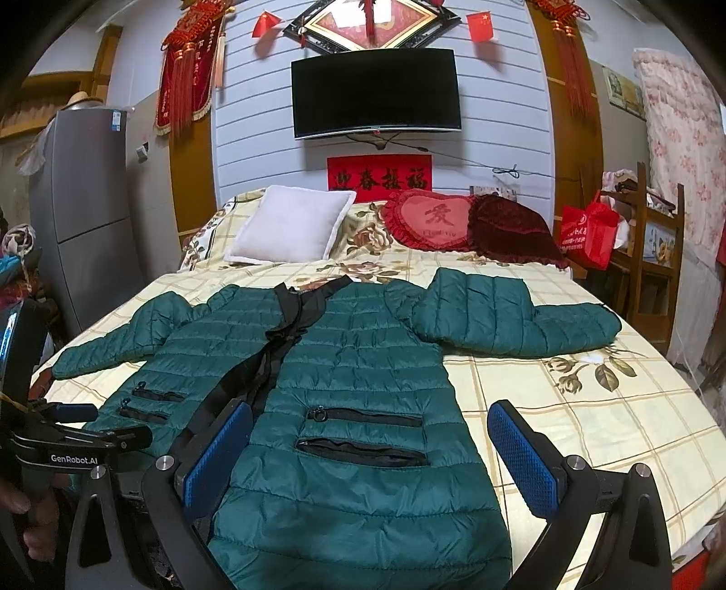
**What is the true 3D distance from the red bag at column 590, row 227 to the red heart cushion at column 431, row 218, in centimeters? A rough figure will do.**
72 centimeters

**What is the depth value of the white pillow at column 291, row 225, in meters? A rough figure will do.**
0.94 meters

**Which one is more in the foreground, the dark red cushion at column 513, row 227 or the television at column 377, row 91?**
the television

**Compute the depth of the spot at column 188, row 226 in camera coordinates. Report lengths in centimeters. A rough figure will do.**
133 centimeters

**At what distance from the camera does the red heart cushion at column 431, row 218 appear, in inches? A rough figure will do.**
44 inches

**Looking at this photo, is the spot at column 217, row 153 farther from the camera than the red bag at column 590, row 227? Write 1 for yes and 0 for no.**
1

